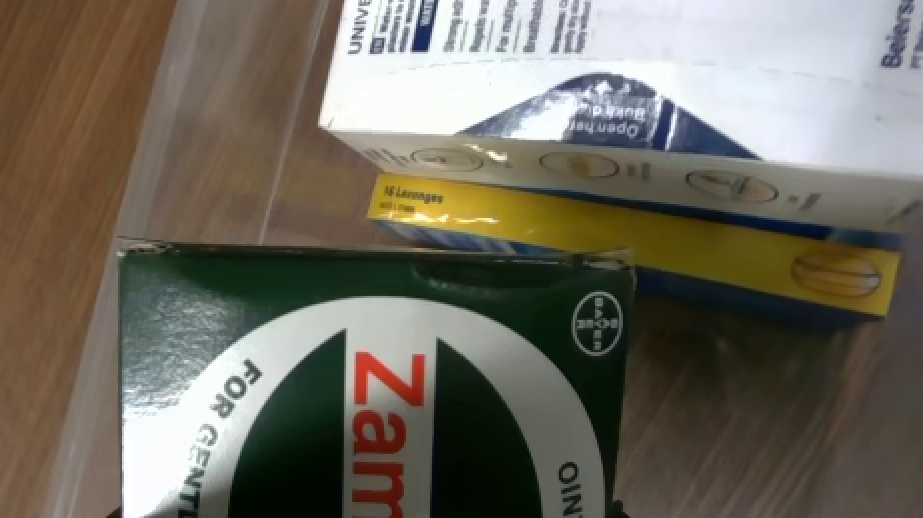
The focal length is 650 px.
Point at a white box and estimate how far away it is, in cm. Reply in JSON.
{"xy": [747, 77], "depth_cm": 9.4}
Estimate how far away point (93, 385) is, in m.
0.252
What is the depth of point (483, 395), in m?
0.071
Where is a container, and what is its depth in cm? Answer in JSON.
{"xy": [815, 467], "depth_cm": 14.6}
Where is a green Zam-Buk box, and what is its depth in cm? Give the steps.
Location: (375, 391)
Edges: (122, 449), (612, 461)
Apparent size = sqrt((612 - 122)**2 + (461 - 449)**2) = 490 px
Physical size ~ 5.5 cm
Depth = focal length * physical size / apparent size = 650 * 5.5 / 490 = 7.3 cm
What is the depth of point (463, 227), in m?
0.145
